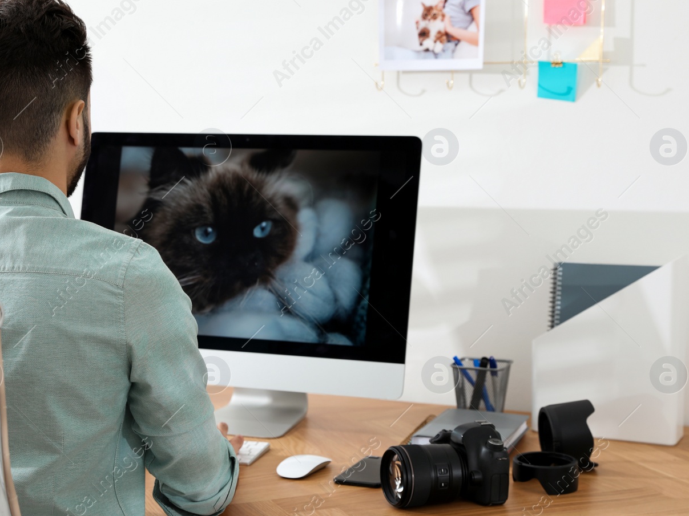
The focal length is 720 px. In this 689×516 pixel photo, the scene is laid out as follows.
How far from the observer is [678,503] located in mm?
1012

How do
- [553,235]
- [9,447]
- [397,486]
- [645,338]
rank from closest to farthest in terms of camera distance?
[9,447] < [397,486] < [645,338] < [553,235]

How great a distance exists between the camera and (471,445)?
1.00 metres

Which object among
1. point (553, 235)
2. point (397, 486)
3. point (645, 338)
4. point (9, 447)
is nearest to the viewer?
point (9, 447)

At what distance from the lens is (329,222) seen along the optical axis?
48.5 inches

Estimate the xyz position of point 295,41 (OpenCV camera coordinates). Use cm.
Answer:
(-11, -49, 162)

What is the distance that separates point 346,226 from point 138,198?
0.39 m

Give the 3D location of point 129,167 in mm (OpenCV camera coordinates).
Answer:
(-395, -166, 1315)

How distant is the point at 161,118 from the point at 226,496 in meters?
1.08

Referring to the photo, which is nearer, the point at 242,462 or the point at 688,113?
the point at 242,462

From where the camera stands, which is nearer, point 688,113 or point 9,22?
point 9,22

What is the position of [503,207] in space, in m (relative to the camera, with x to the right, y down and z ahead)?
(0.33, -0.11, 1.53)

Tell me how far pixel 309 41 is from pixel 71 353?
106 cm

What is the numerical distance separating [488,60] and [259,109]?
0.52 meters

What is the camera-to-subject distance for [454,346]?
1.58 metres

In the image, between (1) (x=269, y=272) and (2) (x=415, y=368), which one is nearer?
(1) (x=269, y=272)

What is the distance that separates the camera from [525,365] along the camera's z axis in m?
1.53

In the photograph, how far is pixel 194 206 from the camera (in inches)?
50.4

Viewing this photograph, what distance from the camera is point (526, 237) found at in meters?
1.52

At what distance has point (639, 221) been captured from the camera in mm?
1448

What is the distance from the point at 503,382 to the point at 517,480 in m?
0.31

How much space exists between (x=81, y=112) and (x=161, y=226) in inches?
16.1

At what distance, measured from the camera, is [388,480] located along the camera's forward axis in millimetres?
992
